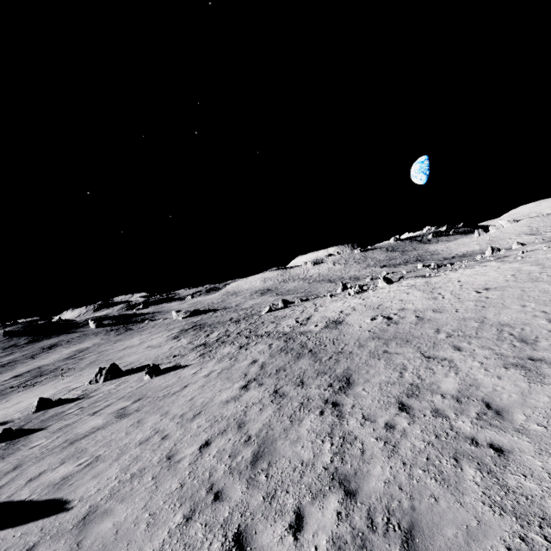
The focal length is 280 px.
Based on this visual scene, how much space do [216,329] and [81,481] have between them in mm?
29669

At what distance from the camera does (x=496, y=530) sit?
4004mm

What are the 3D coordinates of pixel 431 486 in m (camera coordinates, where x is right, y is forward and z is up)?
(2.81, 4.96, -3.81)

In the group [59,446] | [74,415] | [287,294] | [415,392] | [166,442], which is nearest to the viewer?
[415,392]

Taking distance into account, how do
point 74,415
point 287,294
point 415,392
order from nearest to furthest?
point 415,392, point 74,415, point 287,294

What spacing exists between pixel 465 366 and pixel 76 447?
14.1m

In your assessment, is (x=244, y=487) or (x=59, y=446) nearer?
(x=244, y=487)

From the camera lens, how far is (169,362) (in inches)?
897

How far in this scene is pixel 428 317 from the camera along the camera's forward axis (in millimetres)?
14531

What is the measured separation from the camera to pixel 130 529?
5.75 m

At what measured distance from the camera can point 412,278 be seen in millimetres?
30406

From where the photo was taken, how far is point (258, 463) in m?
6.78

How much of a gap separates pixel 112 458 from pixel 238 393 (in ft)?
15.1

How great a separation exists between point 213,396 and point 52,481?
5.50 metres

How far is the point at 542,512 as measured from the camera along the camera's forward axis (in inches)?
161

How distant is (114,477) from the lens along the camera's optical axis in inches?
302

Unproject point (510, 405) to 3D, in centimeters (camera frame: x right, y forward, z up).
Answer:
(547, 642, -304)

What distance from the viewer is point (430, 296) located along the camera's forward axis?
1856cm

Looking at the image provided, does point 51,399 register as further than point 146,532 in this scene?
Yes

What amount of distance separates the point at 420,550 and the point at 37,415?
21.7 m

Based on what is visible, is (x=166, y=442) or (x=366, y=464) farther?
(x=166, y=442)

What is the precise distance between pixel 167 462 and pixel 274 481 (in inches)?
139

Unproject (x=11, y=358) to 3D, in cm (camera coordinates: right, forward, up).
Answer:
(-5558, 5803, -1750)
